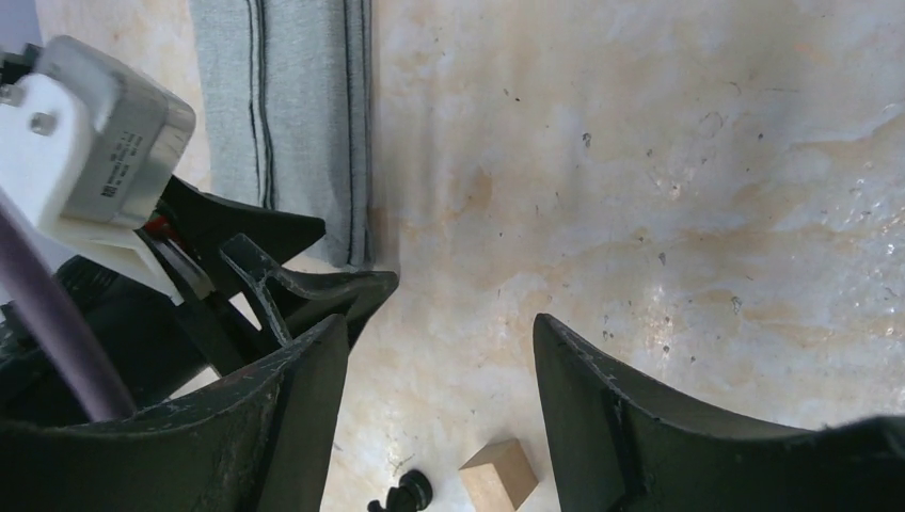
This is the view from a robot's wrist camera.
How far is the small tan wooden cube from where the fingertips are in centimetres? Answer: 11.1 cm
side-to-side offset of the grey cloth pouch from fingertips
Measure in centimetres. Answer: Left by 10.4 cm
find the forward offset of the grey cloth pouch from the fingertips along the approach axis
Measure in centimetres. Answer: 21.4 cm
